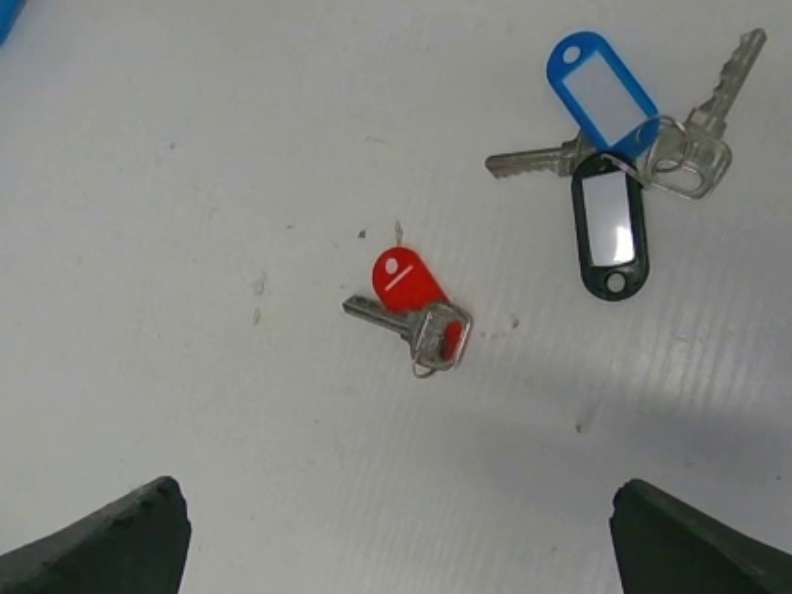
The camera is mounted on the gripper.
If the red-tagged key at <401, 280> is dragged toward the blue-tagged key at <611, 105>, which side of the red-tagged key at <401, 280> trails, left or right?
=> left
Which way would a fan aimed from the black-tagged key at <611, 218> at the red-tagged key at <401, 280> push the air, left or right as seen by the camera?
=> left
Taking max over x of the image's centre point and the blue-tagged key at <611, 105>, which would be picked, the object or the centre?
=> the object
Would shifting the gripper slightly rightward, as seen by the camera, bring it nearer to the black-tagged key at <611, 218>?
=> yes
